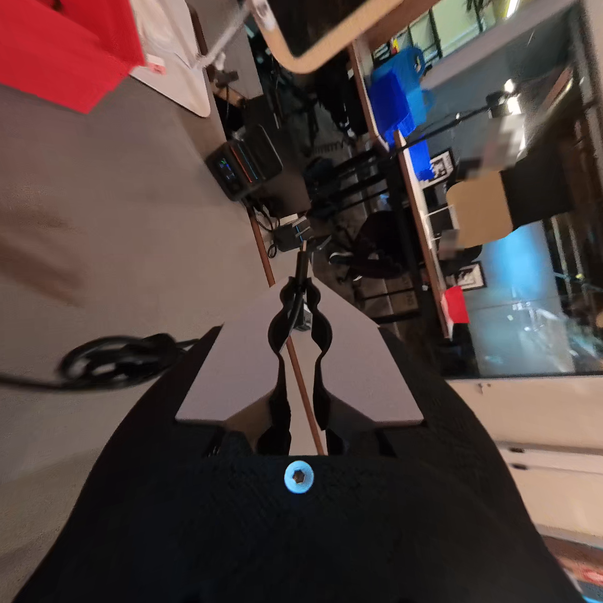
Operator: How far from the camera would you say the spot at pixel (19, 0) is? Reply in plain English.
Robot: Seen from the camera, the spot at pixel (19, 0) lies at a depth of 16.4 cm.
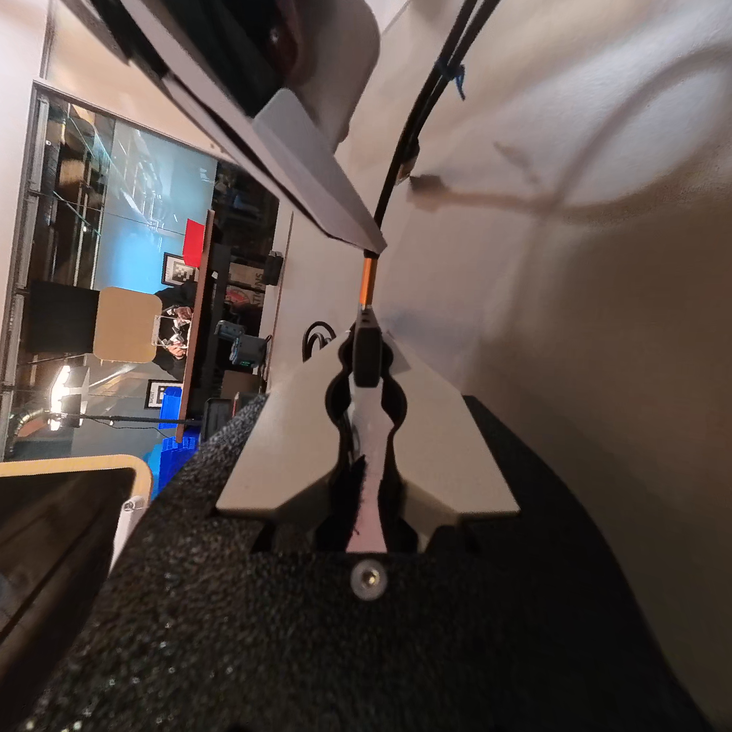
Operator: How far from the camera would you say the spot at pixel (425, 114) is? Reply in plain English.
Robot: Seen from the camera, the spot at pixel (425, 114) lies at a depth of 15.2 cm.
